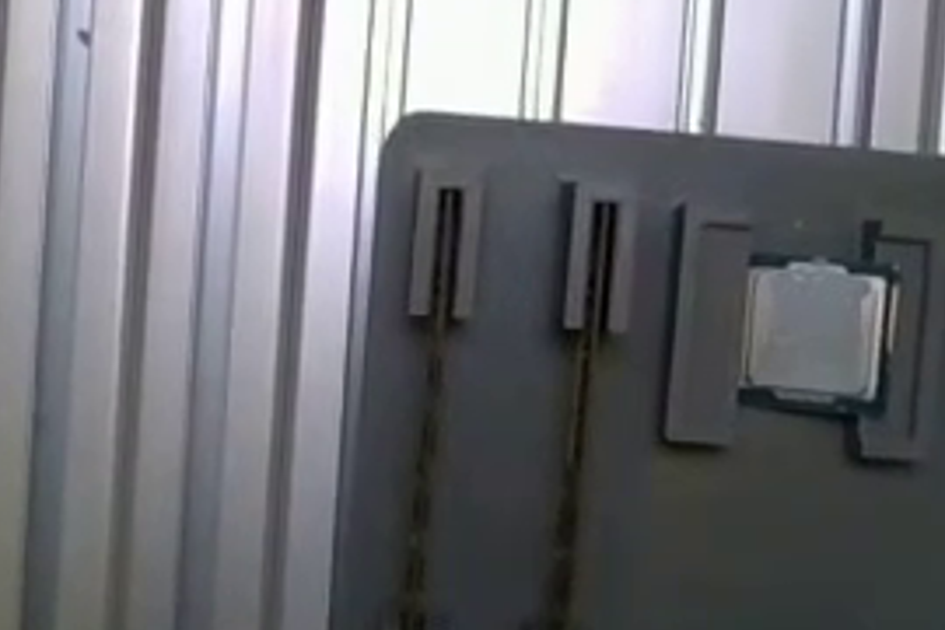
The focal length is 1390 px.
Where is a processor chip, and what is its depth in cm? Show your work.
Pixel: (817, 316)
Edges: (809, 408), (822, 262)
Apparent size = sqrt((822 - 809)**2 + (408 - 262)**2) = 147 px
Actual size ~ 3.5 cm
Distance = focal length * actual size / apparent size = 1390 * 3.5 / 147 = 33.1 cm
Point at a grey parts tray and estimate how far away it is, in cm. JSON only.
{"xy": [803, 561], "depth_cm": 34.2}
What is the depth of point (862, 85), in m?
0.346
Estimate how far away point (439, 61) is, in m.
0.346
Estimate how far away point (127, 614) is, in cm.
35.1
